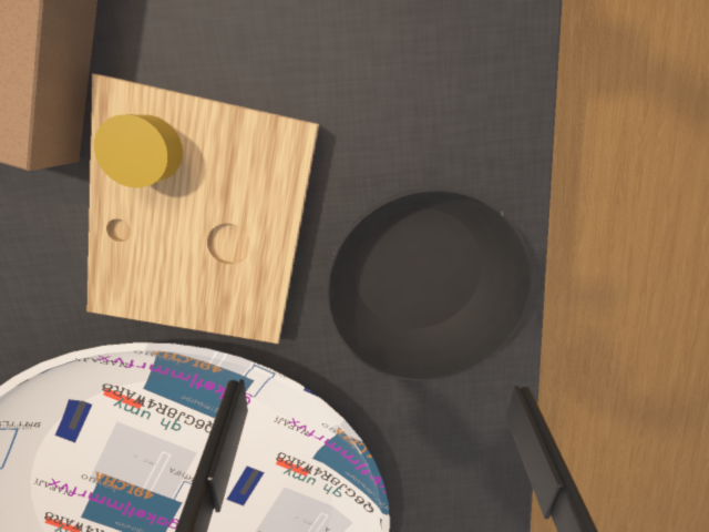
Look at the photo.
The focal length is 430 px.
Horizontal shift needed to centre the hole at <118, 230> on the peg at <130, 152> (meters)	0.042
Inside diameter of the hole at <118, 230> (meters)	0.011
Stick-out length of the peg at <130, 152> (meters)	0.019
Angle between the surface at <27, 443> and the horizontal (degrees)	25
